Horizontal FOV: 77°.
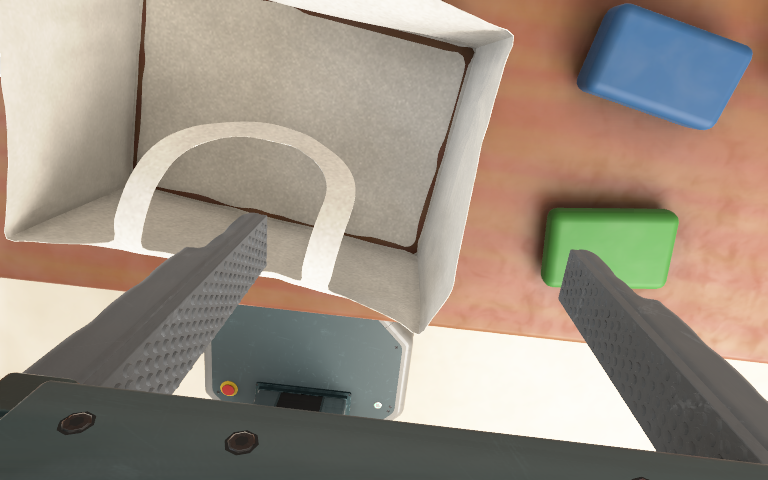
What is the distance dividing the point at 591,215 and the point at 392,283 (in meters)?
0.249

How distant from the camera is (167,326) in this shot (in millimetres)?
119

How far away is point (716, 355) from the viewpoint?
0.128m

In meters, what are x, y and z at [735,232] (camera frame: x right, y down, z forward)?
(0.437, -0.009, 0.597)

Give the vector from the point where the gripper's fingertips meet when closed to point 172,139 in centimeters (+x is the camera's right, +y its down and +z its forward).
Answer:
(-21.3, -10.2, 24.4)

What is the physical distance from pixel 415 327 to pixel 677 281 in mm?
393

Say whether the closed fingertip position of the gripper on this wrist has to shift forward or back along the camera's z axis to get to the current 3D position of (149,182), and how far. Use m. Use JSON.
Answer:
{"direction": "forward", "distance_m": 0.215}

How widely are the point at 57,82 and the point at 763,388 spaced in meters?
1.948

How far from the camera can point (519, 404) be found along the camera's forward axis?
1581mm

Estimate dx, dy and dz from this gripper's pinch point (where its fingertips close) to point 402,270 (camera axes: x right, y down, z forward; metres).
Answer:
(0.009, 0.029, 0.366)

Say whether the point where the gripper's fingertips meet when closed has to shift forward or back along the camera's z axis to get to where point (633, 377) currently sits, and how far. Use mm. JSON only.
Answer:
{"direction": "back", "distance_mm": 67}

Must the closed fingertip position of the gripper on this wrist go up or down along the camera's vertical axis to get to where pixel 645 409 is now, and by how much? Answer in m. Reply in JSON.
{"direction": "down", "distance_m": 0.040}

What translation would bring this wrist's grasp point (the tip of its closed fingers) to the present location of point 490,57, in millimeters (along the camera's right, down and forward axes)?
(86, -178, 240)

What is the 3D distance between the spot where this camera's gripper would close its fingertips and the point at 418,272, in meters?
0.373

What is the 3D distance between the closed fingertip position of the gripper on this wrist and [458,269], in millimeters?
432

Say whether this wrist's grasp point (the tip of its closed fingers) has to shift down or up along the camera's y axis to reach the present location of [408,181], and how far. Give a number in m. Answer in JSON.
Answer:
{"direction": "up", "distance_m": 0.080}

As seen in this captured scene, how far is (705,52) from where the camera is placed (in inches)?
19.06

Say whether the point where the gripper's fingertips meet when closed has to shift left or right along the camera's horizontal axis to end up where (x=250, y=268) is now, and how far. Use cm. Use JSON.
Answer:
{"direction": "left", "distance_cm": 6.5}

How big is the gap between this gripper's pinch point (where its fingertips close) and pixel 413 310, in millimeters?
284

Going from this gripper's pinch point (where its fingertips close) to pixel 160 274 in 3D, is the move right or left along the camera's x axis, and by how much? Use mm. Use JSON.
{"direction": "left", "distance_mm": 79}
